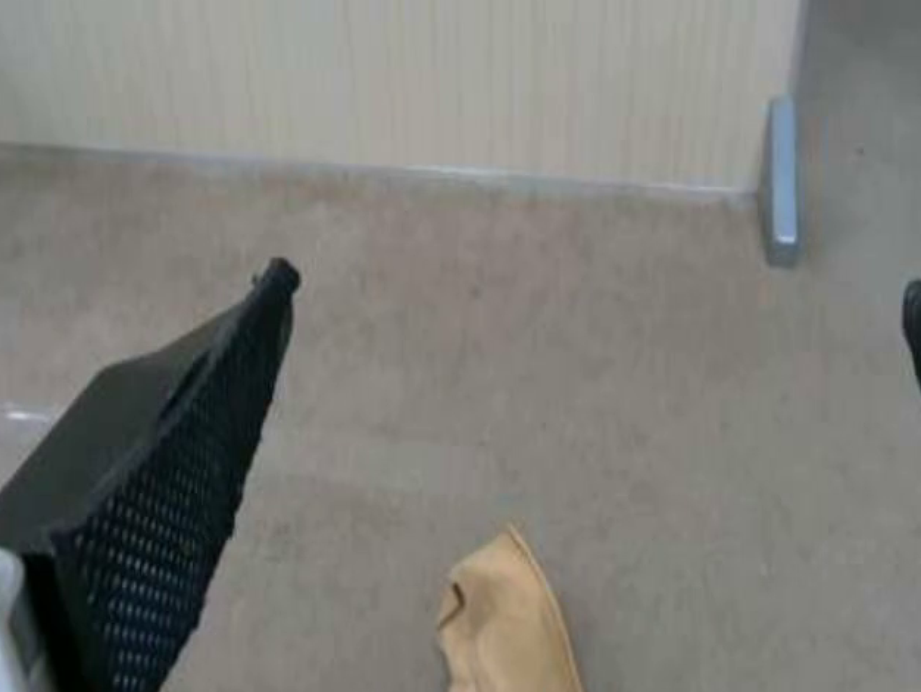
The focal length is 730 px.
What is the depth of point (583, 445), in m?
0.663
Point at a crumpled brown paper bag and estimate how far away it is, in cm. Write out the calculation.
Pixel: (512, 658)
Edges: (447, 684), (571, 644)
Size in the image = sqrt((571 - 447)^2 + (684 - 644)^2) = 130 px
Physical size ≈ 8.1 cm
Distance from the camera = focal length * physical size / size in the image = 730 * 8.1 / 130 = 45.5 cm
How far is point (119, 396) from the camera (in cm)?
9.2
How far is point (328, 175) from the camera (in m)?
1.001
